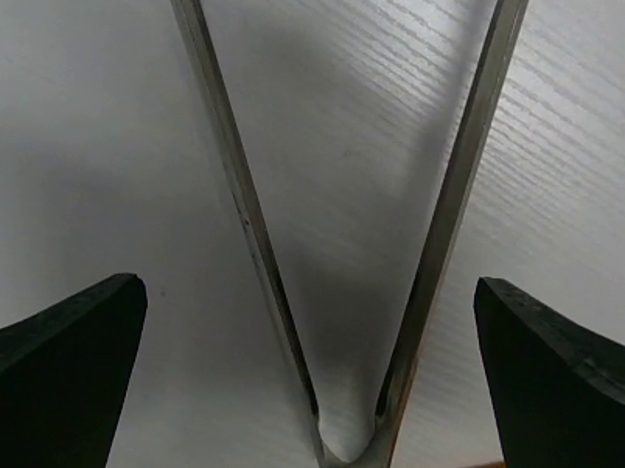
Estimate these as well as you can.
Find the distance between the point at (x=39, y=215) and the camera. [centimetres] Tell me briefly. The camera is 17.9 centimetres from the point at (x=39, y=215).
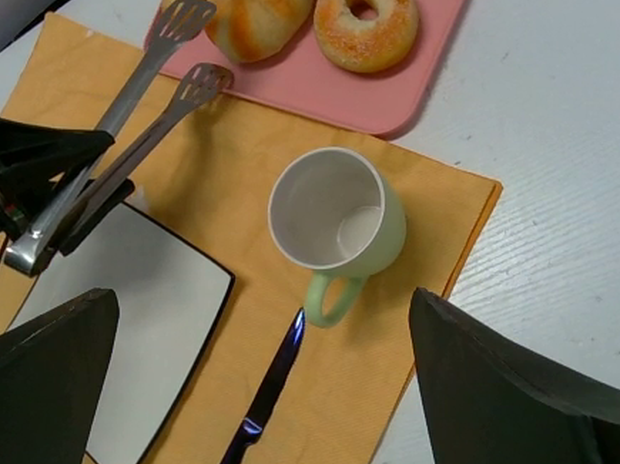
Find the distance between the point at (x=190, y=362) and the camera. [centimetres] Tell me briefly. The camera is 47.8 centimetres from the point at (x=190, y=362).
